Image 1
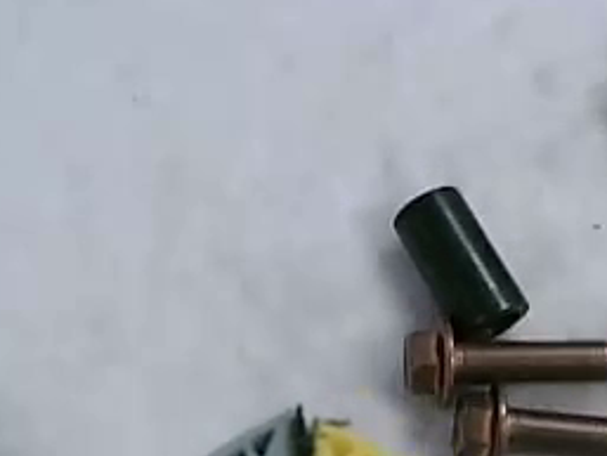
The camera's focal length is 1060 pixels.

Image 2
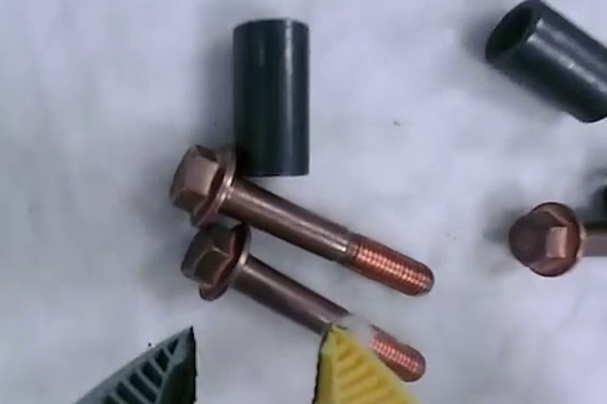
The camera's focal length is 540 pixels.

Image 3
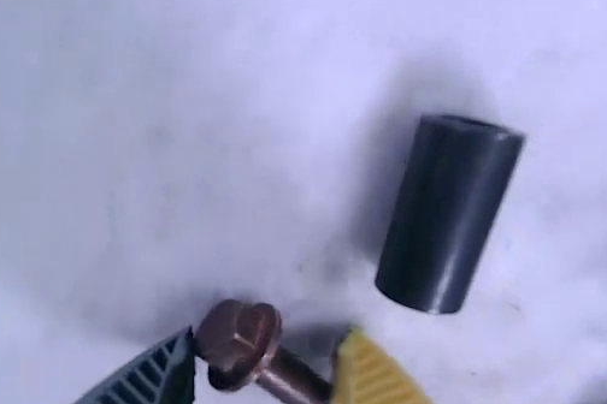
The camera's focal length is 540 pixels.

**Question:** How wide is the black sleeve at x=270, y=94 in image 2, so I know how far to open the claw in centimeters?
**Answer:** 2

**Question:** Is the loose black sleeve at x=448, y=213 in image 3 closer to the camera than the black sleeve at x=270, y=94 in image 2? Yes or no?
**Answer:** Yes

